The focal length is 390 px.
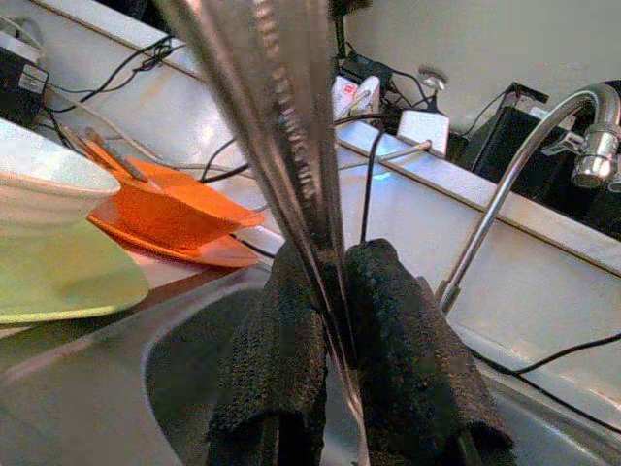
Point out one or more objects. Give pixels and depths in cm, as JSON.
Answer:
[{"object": "long shiny metal utensil", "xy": [286, 145], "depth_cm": 5.6}]

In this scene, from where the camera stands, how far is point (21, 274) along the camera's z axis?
19.1cm

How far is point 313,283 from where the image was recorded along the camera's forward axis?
71 mm

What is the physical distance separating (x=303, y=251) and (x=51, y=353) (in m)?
0.165

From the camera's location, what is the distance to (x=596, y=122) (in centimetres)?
32.4

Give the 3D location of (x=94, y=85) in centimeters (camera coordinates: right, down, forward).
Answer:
(-34.3, -22.4, 61.0)

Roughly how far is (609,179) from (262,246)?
40.6 cm

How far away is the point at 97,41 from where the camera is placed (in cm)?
61.1

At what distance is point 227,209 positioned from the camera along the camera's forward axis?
47.5 cm

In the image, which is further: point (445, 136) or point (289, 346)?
point (445, 136)

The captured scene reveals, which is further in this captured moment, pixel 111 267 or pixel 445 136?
pixel 445 136

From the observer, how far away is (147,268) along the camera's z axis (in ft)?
1.069

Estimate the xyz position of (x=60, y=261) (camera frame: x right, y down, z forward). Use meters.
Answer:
(-0.149, 0.020, 0.229)

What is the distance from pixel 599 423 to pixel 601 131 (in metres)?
0.416

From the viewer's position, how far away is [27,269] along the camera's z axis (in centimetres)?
19.8

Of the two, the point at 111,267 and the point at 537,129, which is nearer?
the point at 111,267

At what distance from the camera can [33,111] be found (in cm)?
57.7

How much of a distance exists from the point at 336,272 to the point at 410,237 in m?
0.497
